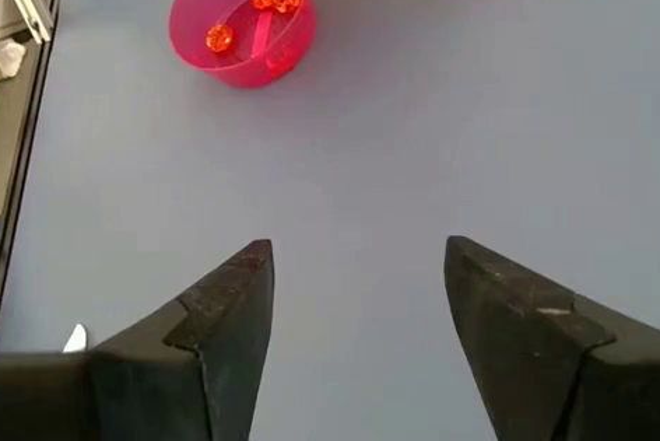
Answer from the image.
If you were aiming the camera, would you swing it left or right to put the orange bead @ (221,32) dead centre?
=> left
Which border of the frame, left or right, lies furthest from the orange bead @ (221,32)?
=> right
